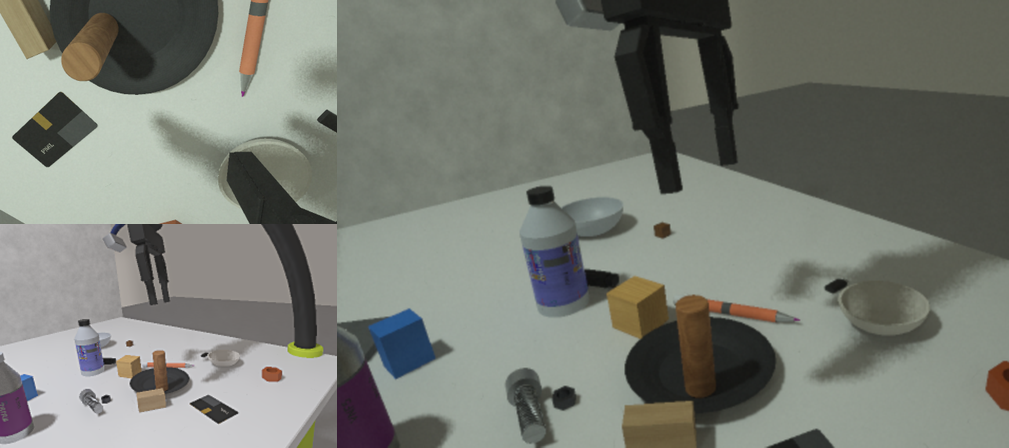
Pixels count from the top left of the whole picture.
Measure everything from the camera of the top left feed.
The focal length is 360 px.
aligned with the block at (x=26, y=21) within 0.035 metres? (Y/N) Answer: N
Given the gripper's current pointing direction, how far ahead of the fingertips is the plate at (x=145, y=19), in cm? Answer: 18.6 centimetres
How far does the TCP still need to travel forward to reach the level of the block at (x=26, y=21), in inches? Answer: 6.7 inches
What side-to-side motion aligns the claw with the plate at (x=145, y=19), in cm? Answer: right: 3.1 centimetres
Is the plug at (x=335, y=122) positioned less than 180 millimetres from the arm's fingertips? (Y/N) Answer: N
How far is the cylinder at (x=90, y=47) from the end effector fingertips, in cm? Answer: 10.6 centimetres
